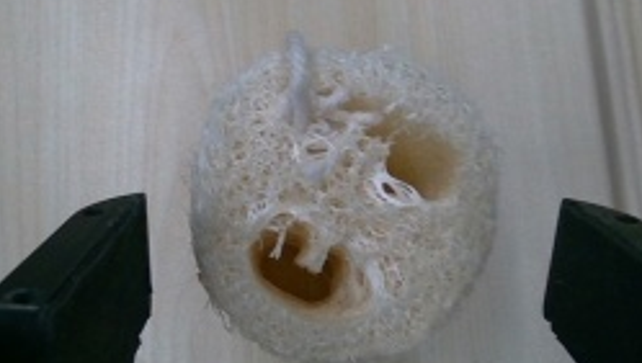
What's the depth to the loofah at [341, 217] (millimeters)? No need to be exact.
That's 102 millimetres.
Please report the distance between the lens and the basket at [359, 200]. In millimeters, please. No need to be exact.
This photo doesn't show any basket.
